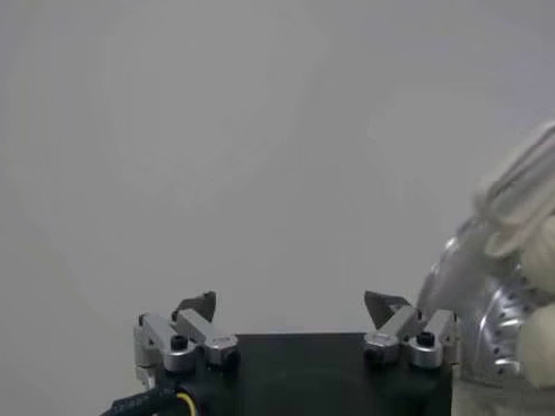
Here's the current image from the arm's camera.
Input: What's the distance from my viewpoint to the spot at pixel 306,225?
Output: 63.2 cm.
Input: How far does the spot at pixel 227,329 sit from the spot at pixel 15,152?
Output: 50.4 cm.
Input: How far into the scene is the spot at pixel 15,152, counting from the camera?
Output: 66.7 cm.
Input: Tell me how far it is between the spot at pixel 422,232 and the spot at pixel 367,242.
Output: 9.0 cm.
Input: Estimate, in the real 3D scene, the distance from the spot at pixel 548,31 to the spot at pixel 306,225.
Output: 48.9 cm.
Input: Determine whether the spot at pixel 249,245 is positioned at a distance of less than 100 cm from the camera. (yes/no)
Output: Yes.
